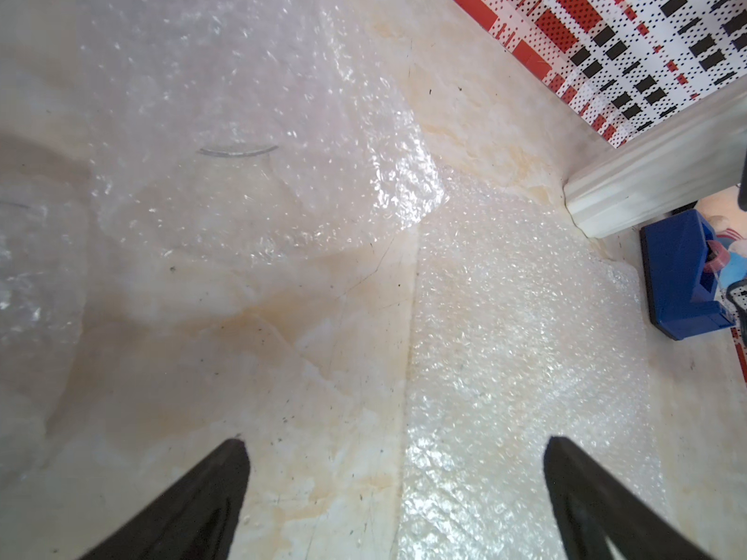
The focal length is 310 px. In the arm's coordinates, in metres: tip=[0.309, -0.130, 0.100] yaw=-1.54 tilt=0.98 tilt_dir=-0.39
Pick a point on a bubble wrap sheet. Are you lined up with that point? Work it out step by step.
Bubble wrap sheet: pixel (528, 366)
Going straight down, the gripper lands at: (308, 439)
Gap right in the image: about 0.176 m
Gap up in the image: about 0.045 m
Image right, in the arm's axes = (cos(yaw), sin(yaw)) = (cos(-1.54), sin(-1.54)) = (0.031, -1.000)
Image up, in the arm's axes = (-sin(yaw), cos(yaw)) = (1.000, 0.031)
Move = gap right * image right + gap up * image up = 0.176 * (0.031, -1.000) + 0.045 * (1.000, 0.031) = (0.050, -0.175) m
Goal = tip + move = (0.309, -0.130) + (0.050, -0.175) = (0.359, -0.305) m
Length of the move = sqrt(0.050^2 + (-0.175)^2) = 0.182 m
Lined up (within 0.02 m)? 0.182 >= 0.02, so no
